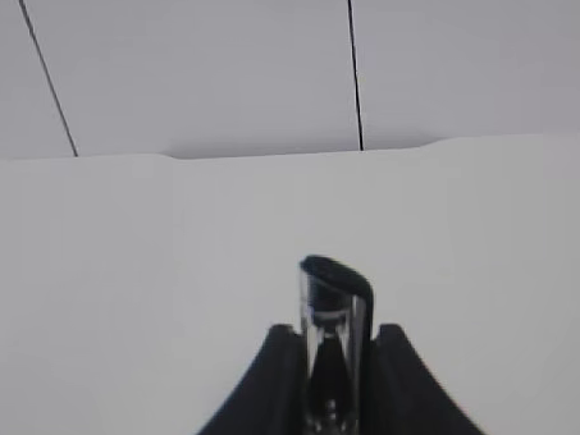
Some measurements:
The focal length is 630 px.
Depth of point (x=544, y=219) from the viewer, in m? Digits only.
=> 0.625
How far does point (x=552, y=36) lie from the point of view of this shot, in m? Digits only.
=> 0.707
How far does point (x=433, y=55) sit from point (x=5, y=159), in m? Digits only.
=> 0.616
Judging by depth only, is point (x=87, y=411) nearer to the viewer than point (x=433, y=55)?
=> Yep
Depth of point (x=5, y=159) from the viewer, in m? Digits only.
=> 0.935
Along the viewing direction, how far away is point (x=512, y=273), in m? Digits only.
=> 0.561
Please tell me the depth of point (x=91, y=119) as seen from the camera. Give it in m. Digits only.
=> 0.874
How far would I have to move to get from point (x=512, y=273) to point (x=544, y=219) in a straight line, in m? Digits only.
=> 0.098
